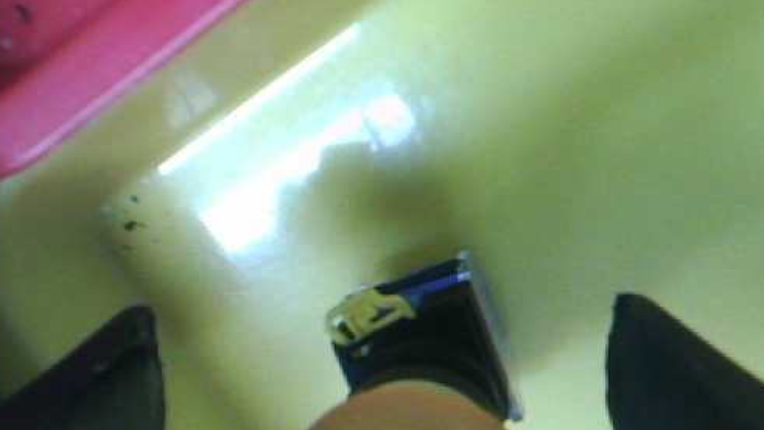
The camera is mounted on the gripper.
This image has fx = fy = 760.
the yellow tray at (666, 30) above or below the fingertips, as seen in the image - above
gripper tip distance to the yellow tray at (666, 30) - 4.0 in
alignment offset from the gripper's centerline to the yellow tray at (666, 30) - right 2.4 in, up 1.4 in
